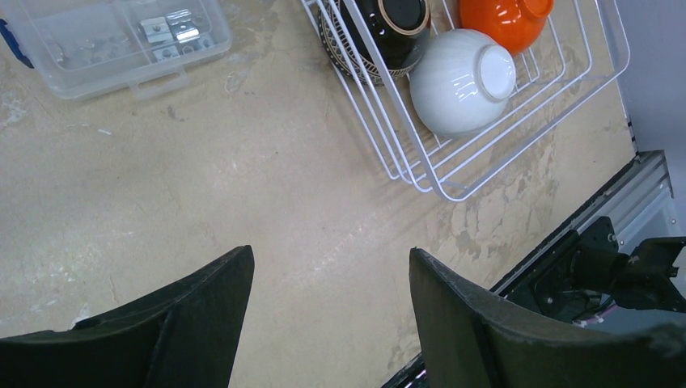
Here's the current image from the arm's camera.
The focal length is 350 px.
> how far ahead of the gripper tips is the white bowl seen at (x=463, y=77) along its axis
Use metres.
0.231 m
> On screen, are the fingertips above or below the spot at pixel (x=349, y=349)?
above
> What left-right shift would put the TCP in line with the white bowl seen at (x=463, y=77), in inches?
4.7 in right
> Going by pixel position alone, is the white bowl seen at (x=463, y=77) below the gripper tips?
no
